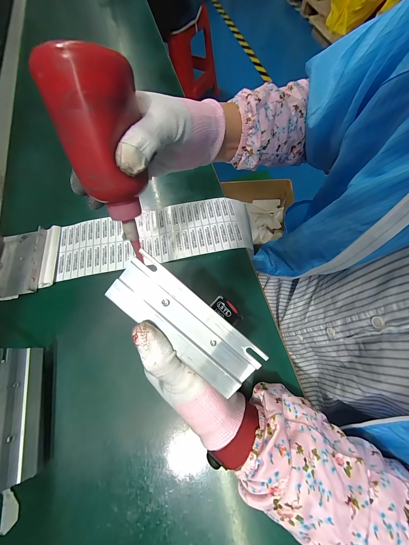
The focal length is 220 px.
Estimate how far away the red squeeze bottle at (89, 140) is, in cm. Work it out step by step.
Edge pixels: (47, 42), (142, 262)
Real size ≈ 20.2 cm
Size in the image = √((142 − 47)² + (262 − 42)²) = 240 px
Depth = focal length × real size ÷ size in the image = 220 × 20.2 ÷ 240 = 18.5 cm
